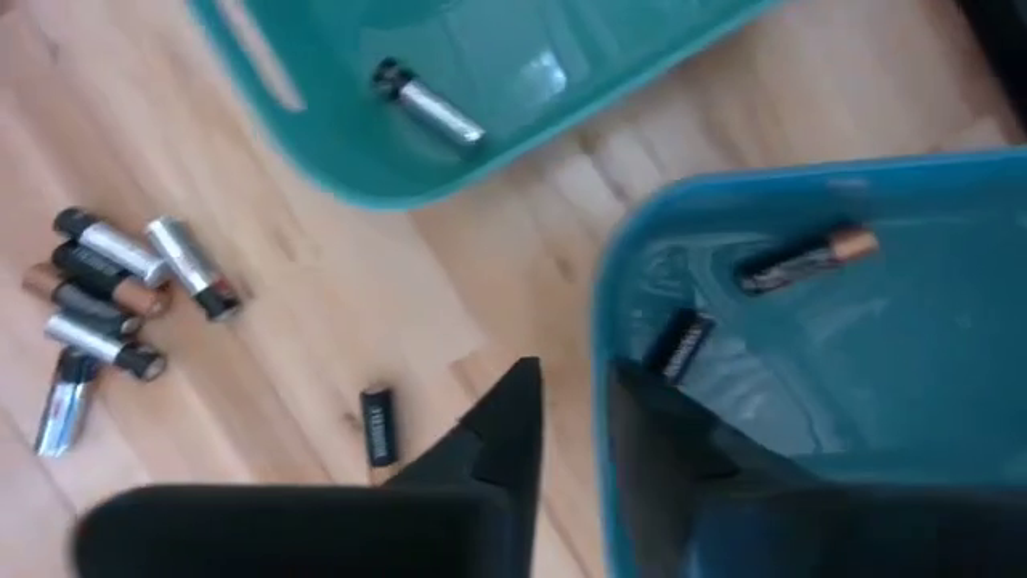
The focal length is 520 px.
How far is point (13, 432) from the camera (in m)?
0.25
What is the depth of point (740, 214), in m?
0.20
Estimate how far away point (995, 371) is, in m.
0.21
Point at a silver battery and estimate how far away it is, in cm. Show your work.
Position in the image: (427, 98)
Edges: (377, 68), (477, 144)
Apparent span = sqrt((477 - 377)**2 + (144 - 68)**2) = 126 px
Actual span ~ 5.2 cm
Distance = focal length * actual span / apparent span = 520 * 5.2 / 126 = 21.5 cm
